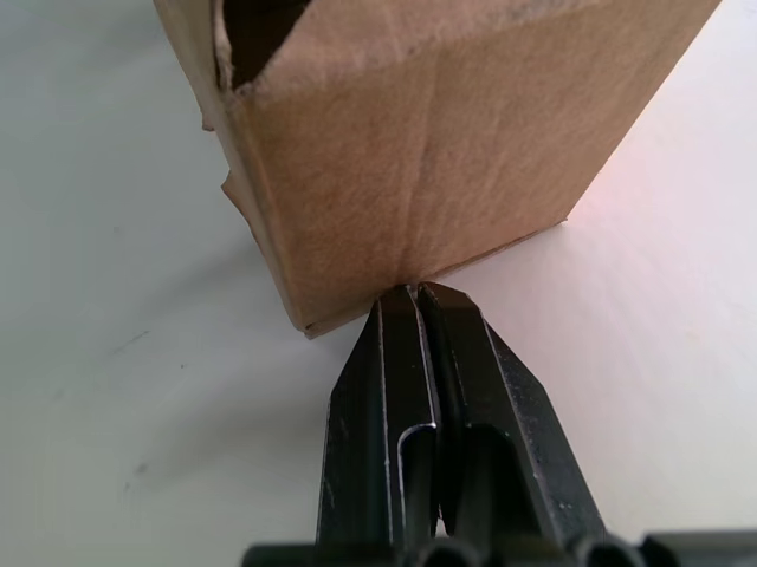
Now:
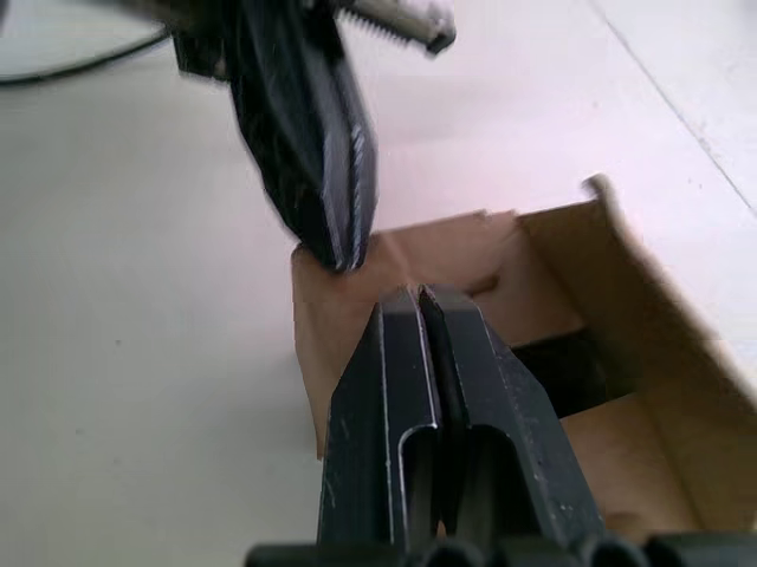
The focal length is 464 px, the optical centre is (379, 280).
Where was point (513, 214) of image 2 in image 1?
out of view
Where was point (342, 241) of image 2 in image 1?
moved
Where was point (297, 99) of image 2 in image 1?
out of view
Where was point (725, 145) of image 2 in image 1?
out of view
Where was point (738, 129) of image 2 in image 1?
out of view
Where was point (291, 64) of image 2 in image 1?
out of view
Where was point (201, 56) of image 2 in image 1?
out of view
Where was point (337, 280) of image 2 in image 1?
moved
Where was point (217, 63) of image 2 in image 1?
out of view
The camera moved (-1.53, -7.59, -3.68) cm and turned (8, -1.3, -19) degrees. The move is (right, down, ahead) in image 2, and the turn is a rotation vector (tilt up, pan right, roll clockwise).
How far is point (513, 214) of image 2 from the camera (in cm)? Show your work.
Same point in image 1: out of view, so can't triangulate
Depth ≈ 13.6 cm
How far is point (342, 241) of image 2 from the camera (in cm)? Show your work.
Same point in image 1: it moved, so can't triangulate
Depth ≈ 10.8 cm
